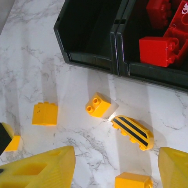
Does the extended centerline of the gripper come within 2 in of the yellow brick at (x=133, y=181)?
no
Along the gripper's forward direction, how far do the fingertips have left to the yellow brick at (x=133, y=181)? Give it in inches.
2.3
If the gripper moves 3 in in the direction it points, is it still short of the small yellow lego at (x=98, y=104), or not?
yes
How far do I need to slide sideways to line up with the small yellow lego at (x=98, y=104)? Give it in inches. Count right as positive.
-1.2
